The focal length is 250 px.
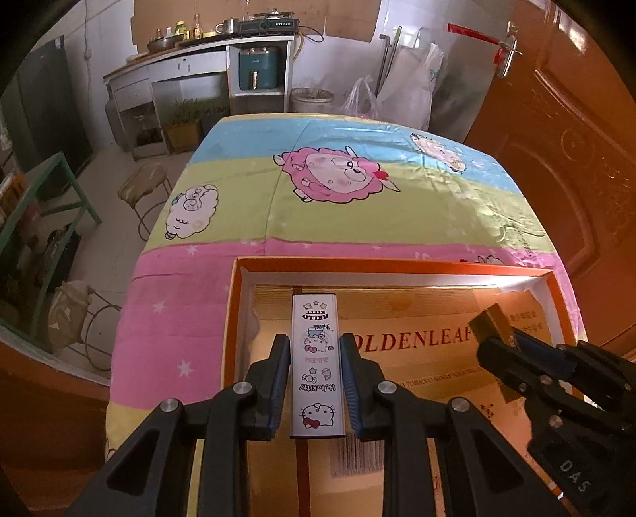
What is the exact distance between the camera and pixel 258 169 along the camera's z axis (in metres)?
0.241

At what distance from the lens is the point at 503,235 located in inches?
9.09

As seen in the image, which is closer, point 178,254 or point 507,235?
point 178,254

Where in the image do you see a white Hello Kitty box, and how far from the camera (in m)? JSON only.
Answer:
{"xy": [316, 366], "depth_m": 0.111}

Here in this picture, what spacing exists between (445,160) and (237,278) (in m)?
0.341

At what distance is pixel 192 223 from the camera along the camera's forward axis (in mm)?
193

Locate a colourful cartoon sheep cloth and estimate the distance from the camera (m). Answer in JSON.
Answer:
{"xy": [338, 179], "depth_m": 0.239}

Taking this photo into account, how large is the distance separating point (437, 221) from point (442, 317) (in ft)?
0.354

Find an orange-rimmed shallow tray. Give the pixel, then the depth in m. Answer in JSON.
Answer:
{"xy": [390, 265], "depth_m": 0.151}

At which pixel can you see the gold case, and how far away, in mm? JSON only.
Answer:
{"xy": [491, 324], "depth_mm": 111}

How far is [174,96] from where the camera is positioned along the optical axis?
43.12 inches

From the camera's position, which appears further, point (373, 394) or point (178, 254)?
point (178, 254)

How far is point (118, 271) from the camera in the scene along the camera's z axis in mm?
868

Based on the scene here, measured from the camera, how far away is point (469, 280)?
172 millimetres

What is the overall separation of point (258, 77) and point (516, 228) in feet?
4.796

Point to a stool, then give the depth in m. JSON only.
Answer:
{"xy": [145, 185], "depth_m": 0.759}

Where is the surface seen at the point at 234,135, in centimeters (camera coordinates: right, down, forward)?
(-11.2, -19.7, 28.3)

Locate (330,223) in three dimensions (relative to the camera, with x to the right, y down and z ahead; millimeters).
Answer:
(13, -47, 206)

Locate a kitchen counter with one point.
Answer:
(199, 60)

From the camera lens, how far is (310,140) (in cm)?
28.2

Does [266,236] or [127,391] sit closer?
[127,391]

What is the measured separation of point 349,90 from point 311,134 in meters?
1.580

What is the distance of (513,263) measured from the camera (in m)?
0.210
